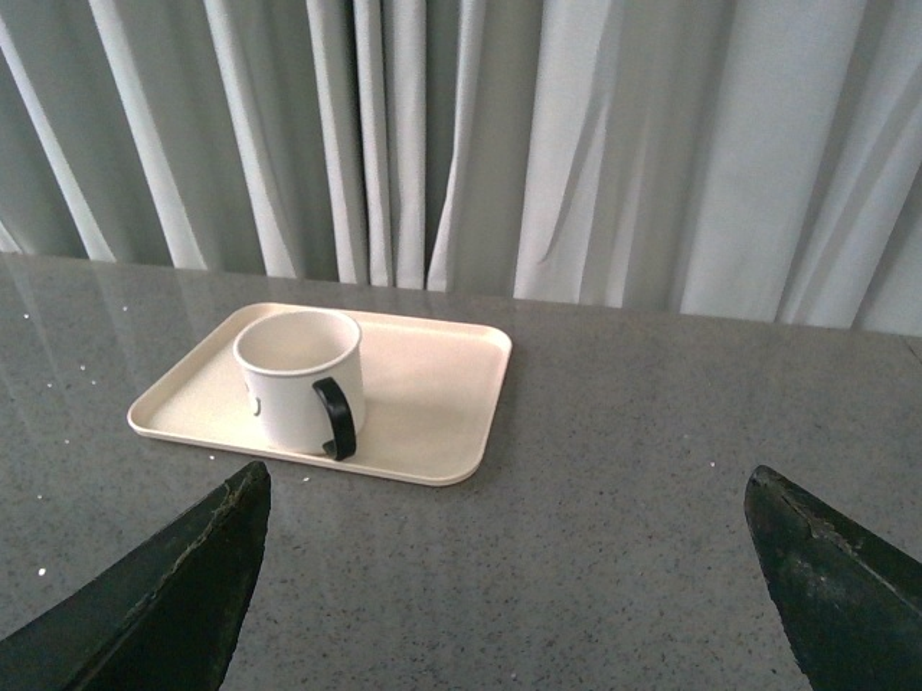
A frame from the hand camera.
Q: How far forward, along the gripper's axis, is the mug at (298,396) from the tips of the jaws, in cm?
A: 26.5 centimetres
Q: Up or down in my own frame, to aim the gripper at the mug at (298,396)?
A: down
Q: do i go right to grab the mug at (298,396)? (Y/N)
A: N
